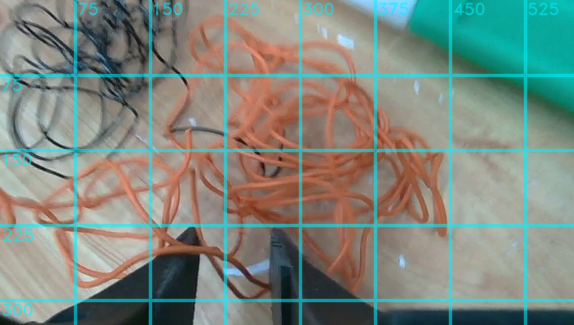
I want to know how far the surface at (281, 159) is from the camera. Around 17.9 cm.
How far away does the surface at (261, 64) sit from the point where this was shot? That's 19.6 cm.
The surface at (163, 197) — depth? About 18.4 cm.
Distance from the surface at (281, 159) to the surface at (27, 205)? roughly 12.4 cm
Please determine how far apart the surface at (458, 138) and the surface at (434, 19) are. I'd say 4.9 cm.
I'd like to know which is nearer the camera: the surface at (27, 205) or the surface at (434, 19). The surface at (434, 19) is the nearer one.
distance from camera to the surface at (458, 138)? 17.7 cm, roughly.
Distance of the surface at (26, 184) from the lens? 19.5 cm, roughly.
